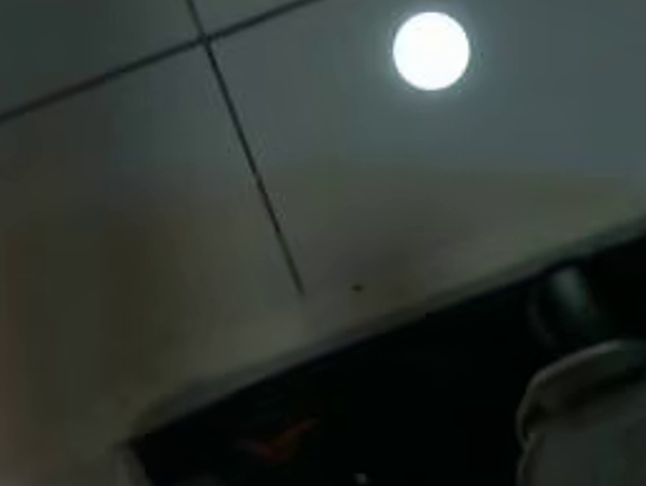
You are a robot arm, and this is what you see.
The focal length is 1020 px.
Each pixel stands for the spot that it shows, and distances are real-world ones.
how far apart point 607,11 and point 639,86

roughly 49 mm

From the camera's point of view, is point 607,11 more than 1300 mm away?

no

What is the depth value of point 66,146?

The depth is 666 mm.

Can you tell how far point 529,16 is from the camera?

626 mm, roughly.

